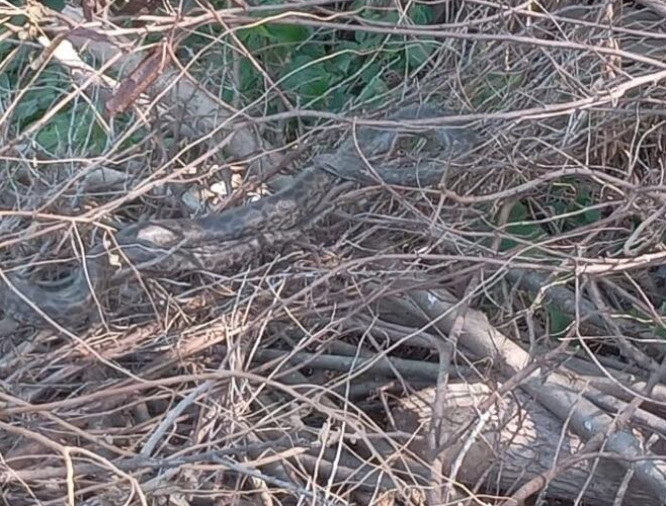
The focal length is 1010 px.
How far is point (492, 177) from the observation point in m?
2.60

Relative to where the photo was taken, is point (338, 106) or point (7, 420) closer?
point (7, 420)

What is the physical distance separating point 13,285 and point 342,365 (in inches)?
31.7

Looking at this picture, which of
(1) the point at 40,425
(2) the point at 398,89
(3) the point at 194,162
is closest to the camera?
(1) the point at 40,425

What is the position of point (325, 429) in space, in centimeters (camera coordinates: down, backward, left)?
(33, -186, 1)

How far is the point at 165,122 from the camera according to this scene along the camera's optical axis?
9.57 ft

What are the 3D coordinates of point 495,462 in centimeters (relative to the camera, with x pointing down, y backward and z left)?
(46, -219, -35)

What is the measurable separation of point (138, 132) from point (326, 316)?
1.17 m

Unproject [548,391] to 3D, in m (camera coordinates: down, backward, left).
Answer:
(0.31, -2.27, -0.48)

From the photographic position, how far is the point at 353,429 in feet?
6.74

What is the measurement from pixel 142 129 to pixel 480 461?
5.09 ft

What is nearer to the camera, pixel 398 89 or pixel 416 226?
pixel 416 226

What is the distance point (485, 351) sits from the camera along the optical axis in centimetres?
237

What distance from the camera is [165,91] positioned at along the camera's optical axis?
2339 millimetres

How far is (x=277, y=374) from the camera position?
2.21 m

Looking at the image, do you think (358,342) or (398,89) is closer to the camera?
(358,342)

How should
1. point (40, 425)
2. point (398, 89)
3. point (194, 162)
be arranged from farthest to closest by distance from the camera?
point (398, 89) > point (194, 162) > point (40, 425)

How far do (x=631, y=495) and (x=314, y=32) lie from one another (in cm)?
216

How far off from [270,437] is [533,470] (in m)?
0.58

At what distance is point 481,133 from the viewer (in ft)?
8.53

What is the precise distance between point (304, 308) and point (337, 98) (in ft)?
4.62

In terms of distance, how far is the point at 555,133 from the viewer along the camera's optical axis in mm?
2629

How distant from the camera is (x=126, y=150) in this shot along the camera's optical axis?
2811 mm
